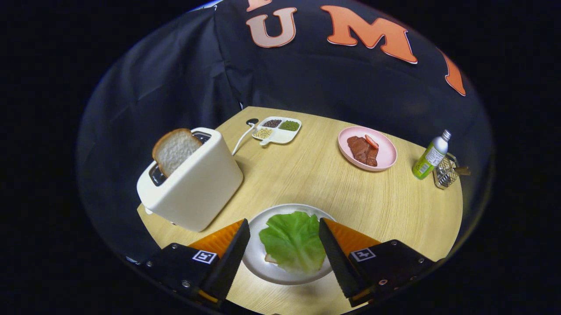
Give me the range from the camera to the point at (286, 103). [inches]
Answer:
About 30.3 in from the camera.
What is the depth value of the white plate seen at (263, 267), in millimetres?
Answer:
196 mm.
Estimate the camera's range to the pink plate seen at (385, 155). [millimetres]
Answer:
380 mm.
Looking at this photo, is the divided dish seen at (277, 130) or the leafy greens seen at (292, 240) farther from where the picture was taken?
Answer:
The divided dish, by depth.
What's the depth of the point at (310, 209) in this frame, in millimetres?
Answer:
It's about 272 mm away.
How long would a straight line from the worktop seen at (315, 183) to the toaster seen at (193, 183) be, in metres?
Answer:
~0.275 m
